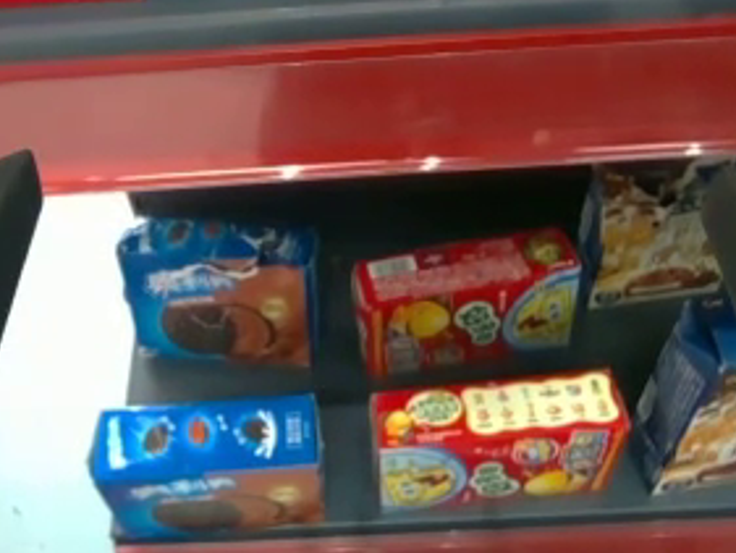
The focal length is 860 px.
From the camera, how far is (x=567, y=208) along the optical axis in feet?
2.050

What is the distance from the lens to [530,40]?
236 millimetres

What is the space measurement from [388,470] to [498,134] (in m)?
0.298

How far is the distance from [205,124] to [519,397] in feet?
1.042

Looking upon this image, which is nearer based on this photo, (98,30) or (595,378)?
(98,30)

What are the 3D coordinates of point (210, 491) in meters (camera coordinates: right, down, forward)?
(-0.091, 0.123, 0.492)

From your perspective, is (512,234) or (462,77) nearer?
(462,77)

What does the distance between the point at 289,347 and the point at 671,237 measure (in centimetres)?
26.8

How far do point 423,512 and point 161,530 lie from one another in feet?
0.532

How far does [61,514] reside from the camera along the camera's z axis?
3.839ft

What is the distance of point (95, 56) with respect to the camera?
237mm

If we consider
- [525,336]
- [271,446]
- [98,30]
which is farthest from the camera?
[525,336]

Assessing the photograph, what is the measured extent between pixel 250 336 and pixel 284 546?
141mm

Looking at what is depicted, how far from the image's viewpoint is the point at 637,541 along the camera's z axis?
1.794 feet

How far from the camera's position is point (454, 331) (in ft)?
1.891

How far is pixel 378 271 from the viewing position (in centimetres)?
55.7

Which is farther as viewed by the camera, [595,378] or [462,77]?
[595,378]

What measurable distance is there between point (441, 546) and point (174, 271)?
243 mm

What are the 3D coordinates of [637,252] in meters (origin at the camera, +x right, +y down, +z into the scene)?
(0.181, -0.016, 0.595)

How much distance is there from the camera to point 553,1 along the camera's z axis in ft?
0.784

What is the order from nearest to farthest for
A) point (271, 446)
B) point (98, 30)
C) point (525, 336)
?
point (98, 30) < point (271, 446) < point (525, 336)

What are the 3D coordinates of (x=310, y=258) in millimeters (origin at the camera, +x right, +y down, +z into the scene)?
(-38, -12, 559)

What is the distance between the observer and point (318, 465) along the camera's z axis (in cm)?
48.5
